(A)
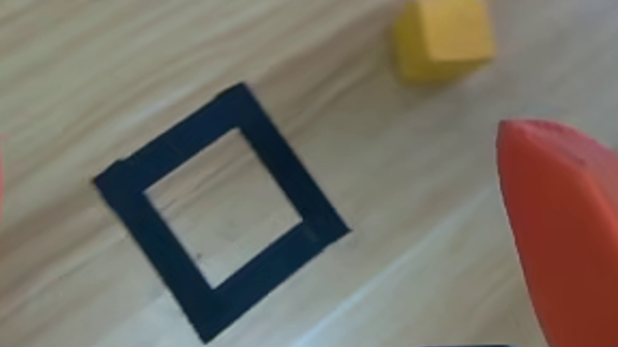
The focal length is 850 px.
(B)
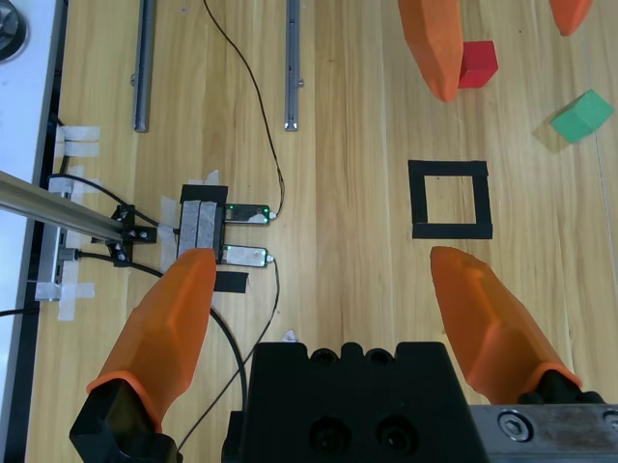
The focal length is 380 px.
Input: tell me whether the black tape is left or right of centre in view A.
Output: left
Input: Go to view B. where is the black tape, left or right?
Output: right
